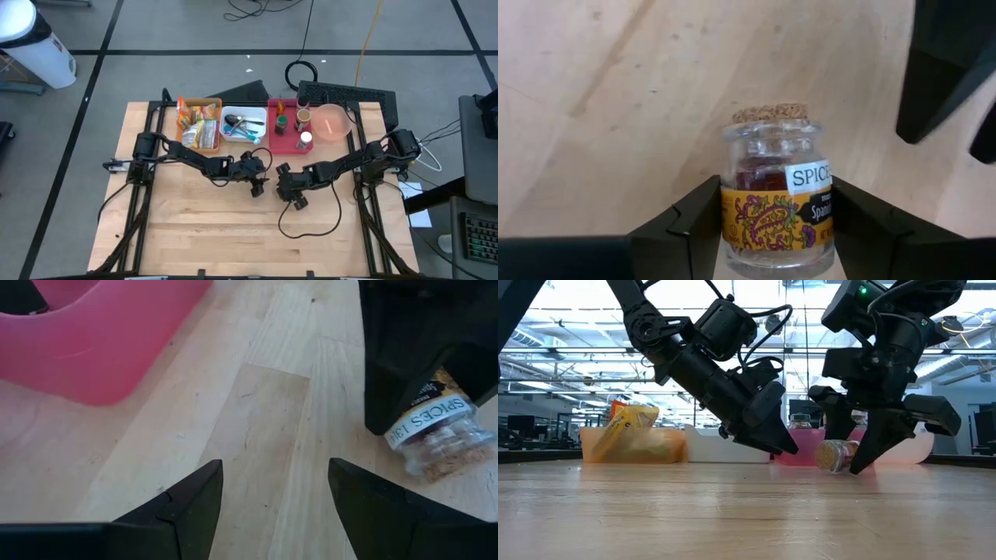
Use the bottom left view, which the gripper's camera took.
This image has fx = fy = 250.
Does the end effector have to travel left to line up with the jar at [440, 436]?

no

